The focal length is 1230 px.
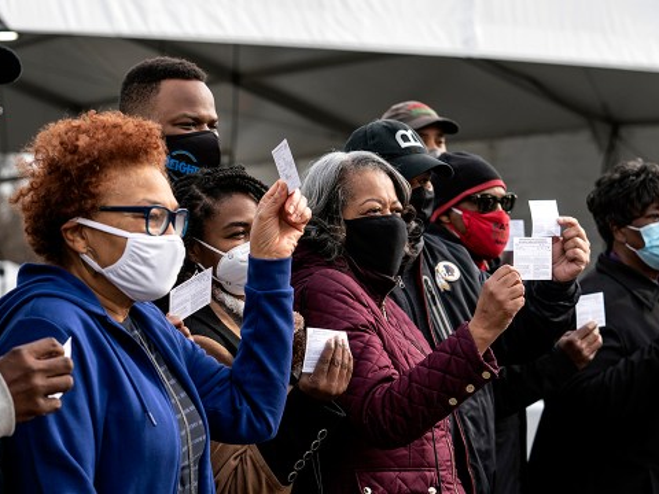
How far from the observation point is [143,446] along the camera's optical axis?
2.62 m

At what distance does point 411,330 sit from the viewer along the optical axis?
3873 millimetres

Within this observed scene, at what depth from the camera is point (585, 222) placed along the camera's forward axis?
434 inches

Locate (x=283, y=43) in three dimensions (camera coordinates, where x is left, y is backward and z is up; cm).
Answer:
(32, -860, 142)

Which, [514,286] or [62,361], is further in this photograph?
[514,286]

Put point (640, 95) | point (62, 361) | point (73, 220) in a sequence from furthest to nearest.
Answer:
point (640, 95), point (73, 220), point (62, 361)

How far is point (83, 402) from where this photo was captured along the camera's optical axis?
2.56 meters

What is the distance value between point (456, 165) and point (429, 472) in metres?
1.82

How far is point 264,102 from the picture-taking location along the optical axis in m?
11.3

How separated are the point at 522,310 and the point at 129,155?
2105mm

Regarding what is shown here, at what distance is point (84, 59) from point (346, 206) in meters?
6.71

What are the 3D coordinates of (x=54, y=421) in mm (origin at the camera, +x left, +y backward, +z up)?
(566, -2523, -360)

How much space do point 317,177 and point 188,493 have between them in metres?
1.38

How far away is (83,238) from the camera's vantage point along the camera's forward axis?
9.30ft

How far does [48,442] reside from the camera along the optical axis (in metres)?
2.51

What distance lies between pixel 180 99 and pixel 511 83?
660 centimetres

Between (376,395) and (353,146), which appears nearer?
(376,395)

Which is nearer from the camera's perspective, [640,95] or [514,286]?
[514,286]

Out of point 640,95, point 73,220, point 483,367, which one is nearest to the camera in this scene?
point 73,220

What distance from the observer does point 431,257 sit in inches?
175

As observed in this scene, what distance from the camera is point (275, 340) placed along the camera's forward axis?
3.04 m

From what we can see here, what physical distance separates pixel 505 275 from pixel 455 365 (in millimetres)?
296

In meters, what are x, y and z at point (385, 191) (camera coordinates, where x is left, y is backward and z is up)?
(-0.17, -3.83, 0.17)
